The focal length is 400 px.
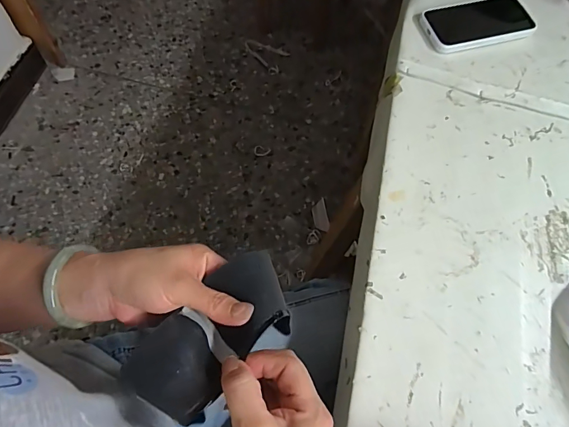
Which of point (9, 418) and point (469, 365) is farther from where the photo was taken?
point (469, 365)

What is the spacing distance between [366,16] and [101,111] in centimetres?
109.0

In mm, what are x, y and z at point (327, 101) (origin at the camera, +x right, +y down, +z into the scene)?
(155, -404, 1462)

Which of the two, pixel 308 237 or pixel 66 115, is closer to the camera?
pixel 308 237

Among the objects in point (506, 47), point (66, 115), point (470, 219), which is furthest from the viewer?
point (66, 115)

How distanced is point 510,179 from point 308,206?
778 millimetres

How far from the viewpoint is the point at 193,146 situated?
133.8 centimetres

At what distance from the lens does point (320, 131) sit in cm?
140.0

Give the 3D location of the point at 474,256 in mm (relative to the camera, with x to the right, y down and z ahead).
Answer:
(220, 50, 462)

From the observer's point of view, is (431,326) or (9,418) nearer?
(9,418)

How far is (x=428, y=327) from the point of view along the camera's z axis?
422 millimetres

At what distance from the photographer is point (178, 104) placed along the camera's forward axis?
1.412 metres

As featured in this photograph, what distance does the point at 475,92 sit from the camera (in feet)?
1.872

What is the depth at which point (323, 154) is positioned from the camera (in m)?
1.367

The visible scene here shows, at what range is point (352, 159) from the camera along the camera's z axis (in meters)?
1.356

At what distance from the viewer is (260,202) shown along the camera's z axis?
1.265 m

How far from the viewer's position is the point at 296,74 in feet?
4.932

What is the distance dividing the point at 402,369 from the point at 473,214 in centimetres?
20.8

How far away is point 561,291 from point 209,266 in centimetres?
39.6

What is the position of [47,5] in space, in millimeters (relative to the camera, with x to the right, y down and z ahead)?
(-915, -800, 1557)

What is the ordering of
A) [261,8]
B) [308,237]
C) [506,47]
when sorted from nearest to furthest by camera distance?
[506,47]
[308,237]
[261,8]

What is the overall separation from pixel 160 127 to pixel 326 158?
22.63 inches

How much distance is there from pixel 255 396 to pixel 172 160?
1.144 m
